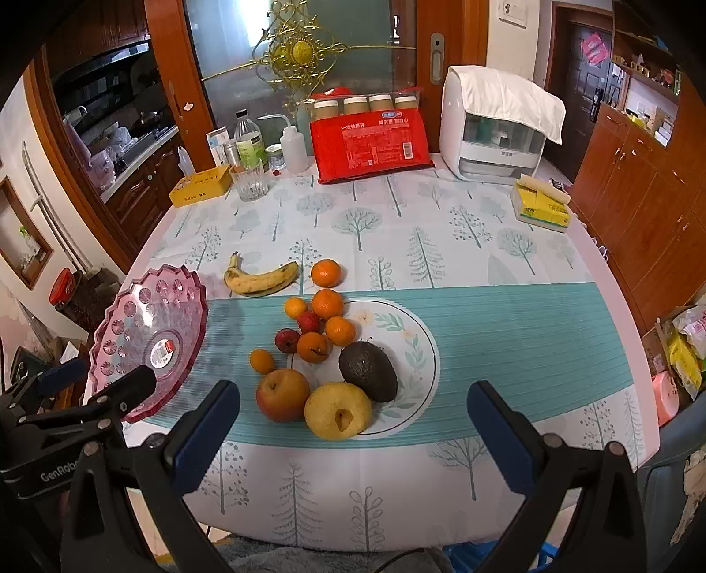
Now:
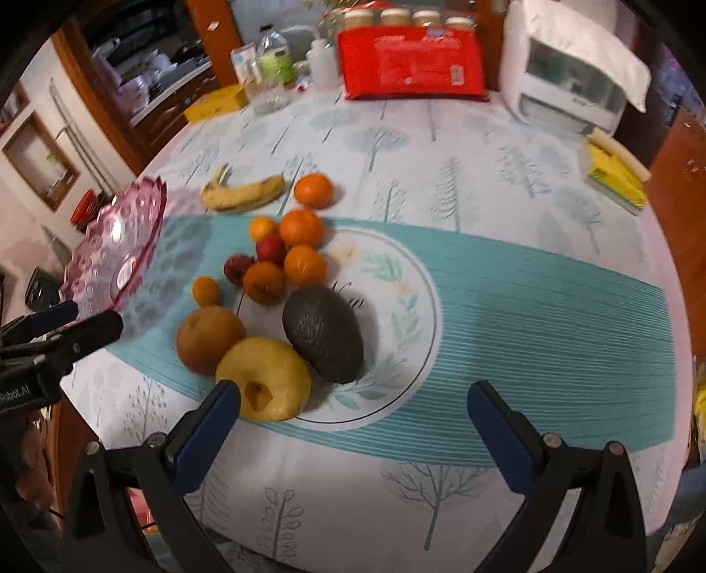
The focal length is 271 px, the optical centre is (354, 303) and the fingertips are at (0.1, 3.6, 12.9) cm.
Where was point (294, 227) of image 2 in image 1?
[325, 304]
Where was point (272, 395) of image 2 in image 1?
[353, 415]
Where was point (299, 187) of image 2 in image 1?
[316, 271]
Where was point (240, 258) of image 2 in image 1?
[289, 332]
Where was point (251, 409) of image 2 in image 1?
[338, 430]
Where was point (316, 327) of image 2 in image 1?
[370, 366]
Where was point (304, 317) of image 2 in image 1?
[360, 362]
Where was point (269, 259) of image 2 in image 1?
[311, 329]
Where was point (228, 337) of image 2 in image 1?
[303, 389]
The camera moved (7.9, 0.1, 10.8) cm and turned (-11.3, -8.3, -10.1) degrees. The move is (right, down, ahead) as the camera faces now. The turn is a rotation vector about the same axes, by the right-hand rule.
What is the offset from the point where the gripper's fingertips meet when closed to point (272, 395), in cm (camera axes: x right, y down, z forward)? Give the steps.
In image 1: (353, 415)
Lens distortion: small
With the camera's turn undone = (353, 415) rotated by (11.3, 8.3, 10.1) degrees = (377, 359)
Shift in x = 377 - 272 = 105 px
Pixels from centre = 377 - 354 = 23 px
Depth = (focal length * move right - pixels from centre * move ahead) / shift = (271 * 7.9 - 23 * 10.8) / 105 = (2140.9 - 248.4) / 105 = 1892.5 / 105 = 18.0 cm
Right of the camera ≈ -5.9 cm
Down from the camera ≈ 6.6 cm
Offset = (right, down, depth) - fingertips = (-5.9, 6.6, 18.0) - (0.1, 3.6, 12.9) = (-6.0, 3.0, 5.1) cm
Is that point where the fingertips would close? no
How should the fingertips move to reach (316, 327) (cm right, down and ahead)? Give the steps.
In image 1: (370, 366)
Lens distortion: small
With the camera's turn undone = (370, 366) rotated by (11.3, 8.3, 10.1) degrees = (402, 317)
Shift in x = 402 - 316 = 86 px
Pixels from centre = 402 - 354 = 48 px
Depth = (focal length * move right - pixels from centre * move ahead) / shift = (271 * 7.9 - 48 * 10.8) / 86 = (2140.9 - 518.4) / 86 = 1622.5 / 86 = 18.9 cm
Right of the camera = (x - centre x) * depth / focal length = (316 - 354) * 18.9 / 271 = -2.7 cm
Down from the camera = (y - centre y) * depth / focal length = (327 - 303) * 18.9 / 271 = 1.7 cm
Offset = (right, down, depth) - fingertips = (-2.7, 1.7, 18.9) - (0.1, 3.6, 12.9) = (-2.8, -1.9, 6.0) cm
Is that point where the fingertips would close? no
